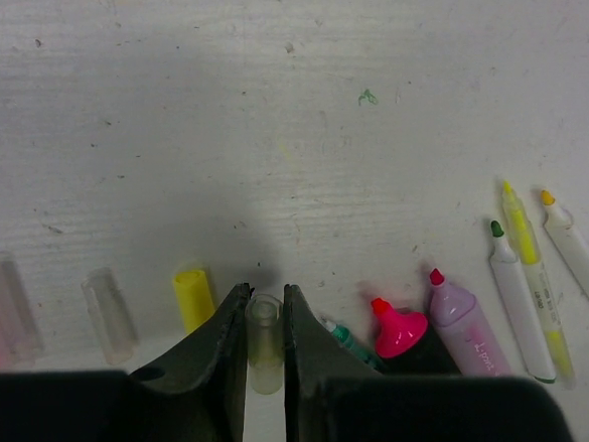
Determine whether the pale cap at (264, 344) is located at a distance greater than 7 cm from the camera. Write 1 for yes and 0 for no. 1
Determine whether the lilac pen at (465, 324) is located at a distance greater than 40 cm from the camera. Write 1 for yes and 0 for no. 0
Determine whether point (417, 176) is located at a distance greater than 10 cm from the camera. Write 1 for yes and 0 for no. 1
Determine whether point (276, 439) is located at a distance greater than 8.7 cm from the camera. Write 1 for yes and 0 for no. 1
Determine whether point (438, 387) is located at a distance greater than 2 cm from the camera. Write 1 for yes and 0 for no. 1
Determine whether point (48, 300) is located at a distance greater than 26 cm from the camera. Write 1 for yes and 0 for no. 0
